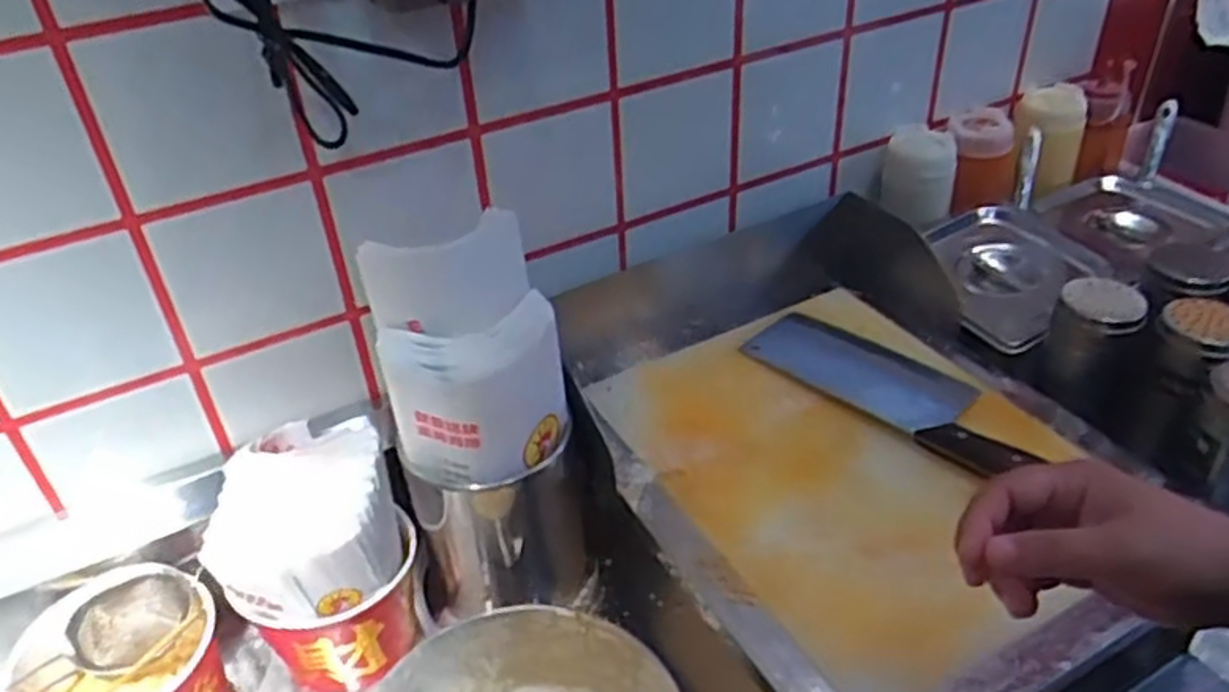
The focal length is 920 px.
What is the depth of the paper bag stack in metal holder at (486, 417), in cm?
67.7
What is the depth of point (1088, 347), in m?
0.697
